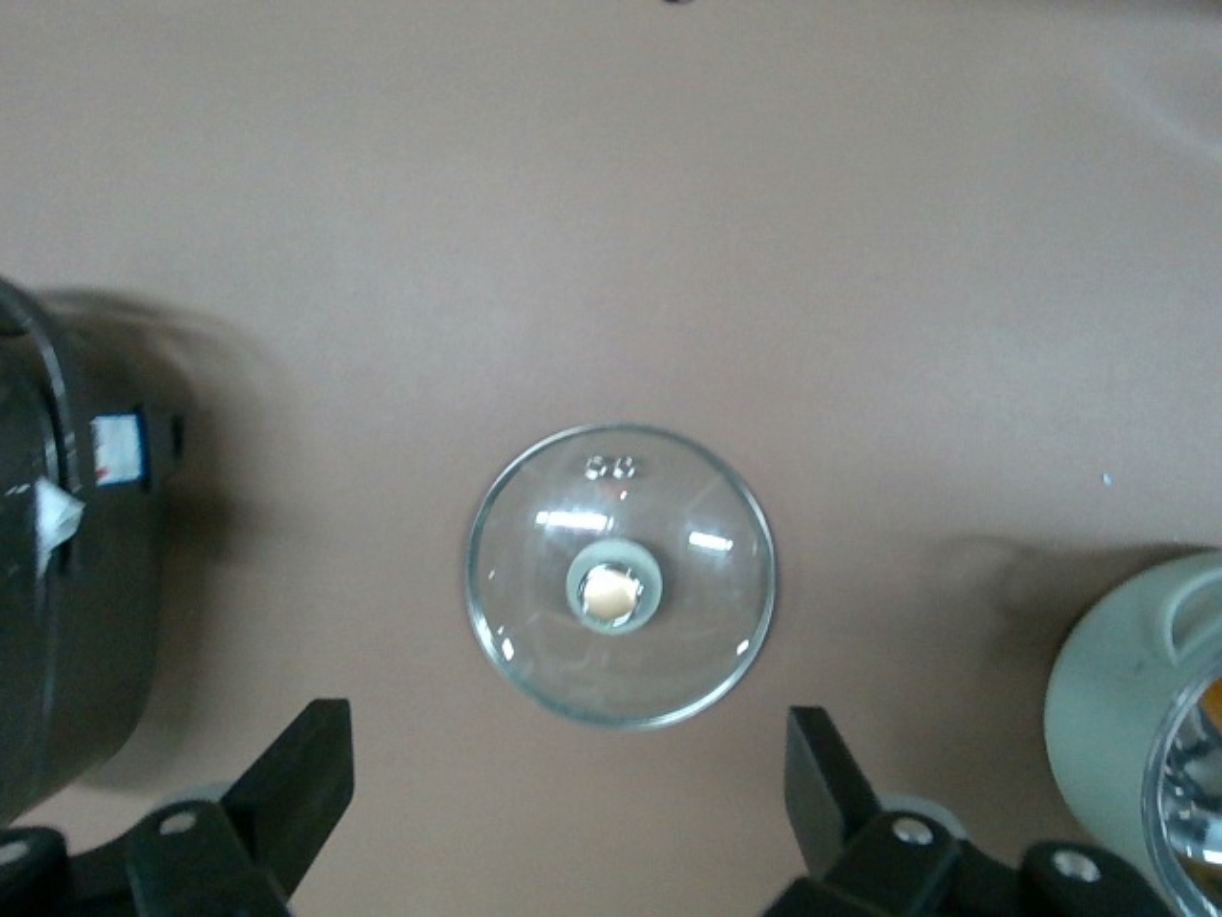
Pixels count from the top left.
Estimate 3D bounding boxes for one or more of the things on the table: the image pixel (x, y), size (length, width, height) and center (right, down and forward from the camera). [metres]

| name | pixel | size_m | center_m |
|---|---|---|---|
| clear glass lid | [621, 575] | [0.233, 0.232, 0.057] | [0.005, 0.096, 0.551] |

